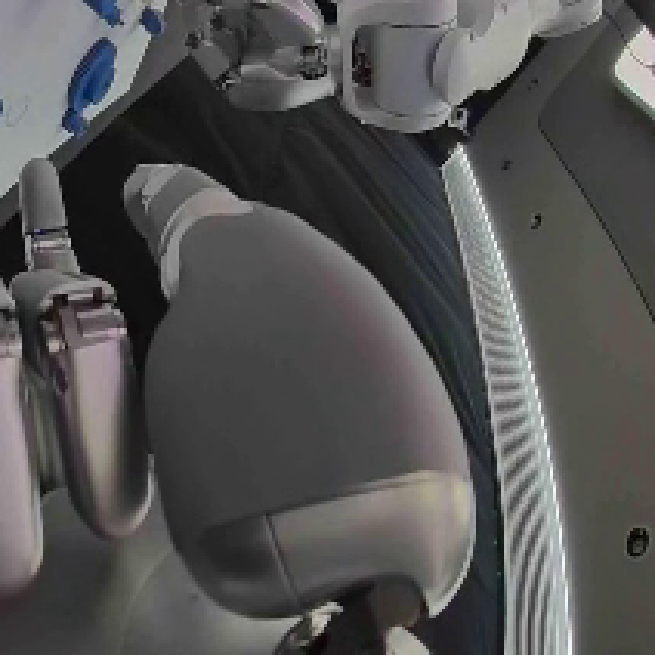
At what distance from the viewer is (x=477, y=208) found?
276.6 centimetres

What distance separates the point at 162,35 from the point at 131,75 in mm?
77

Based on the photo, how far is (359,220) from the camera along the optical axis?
164.7 cm

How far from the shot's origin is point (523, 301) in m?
2.121

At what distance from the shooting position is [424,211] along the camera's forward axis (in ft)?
8.095

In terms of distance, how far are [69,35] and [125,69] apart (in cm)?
18.9

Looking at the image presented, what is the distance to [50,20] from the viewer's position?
0.167m

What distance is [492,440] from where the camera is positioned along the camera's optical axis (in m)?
1.785

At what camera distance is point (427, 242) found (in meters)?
2.240

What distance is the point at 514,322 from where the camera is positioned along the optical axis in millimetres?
2072

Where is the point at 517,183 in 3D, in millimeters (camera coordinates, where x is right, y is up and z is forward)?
(1212, 635, 2506)

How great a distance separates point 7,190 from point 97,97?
0.349 feet

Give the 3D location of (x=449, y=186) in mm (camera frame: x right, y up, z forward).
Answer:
(964, 802, 3165)

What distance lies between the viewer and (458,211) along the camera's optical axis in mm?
2926

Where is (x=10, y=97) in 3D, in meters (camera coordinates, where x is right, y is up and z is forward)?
(-0.176, 0.105, 0.172)

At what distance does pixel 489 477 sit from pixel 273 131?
1.322m

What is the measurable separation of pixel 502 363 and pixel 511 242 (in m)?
0.667
